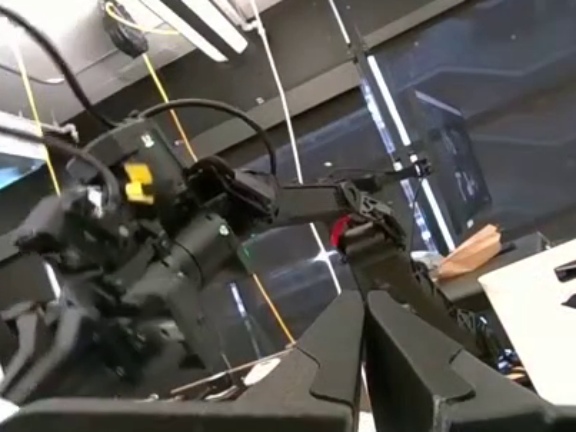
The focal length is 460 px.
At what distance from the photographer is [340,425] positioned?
33 mm

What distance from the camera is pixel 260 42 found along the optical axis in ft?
10.621

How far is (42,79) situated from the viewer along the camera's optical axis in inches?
125.00

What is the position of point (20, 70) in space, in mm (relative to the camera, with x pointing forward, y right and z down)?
(3015, -1686, -914)

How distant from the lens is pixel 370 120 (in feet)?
9.980

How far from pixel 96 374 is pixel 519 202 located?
295.5cm

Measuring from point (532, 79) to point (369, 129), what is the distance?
1.041 metres

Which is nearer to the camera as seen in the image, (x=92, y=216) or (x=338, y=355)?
(x=338, y=355)

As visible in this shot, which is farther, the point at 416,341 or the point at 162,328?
the point at 162,328

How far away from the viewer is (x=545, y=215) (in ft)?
9.036

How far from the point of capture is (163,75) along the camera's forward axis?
338.9 cm

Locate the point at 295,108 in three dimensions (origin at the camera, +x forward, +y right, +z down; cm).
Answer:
(314.3, 5.2, -72.3)

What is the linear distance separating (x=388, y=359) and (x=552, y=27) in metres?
3.379

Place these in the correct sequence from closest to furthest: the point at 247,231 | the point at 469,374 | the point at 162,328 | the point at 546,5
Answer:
the point at 469,374 → the point at 162,328 → the point at 247,231 → the point at 546,5

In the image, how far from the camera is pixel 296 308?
10.194ft

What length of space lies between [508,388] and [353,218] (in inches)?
20.05

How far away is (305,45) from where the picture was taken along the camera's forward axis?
124.47 inches

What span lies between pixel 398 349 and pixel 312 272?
9.996 feet

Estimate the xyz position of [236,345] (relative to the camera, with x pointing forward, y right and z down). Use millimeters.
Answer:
(3176, -352, 893)

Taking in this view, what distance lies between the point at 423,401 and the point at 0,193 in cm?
412.5

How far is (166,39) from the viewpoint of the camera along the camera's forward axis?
3195mm

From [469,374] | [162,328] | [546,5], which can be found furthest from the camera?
[546,5]

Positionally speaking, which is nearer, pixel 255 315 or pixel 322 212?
pixel 322 212
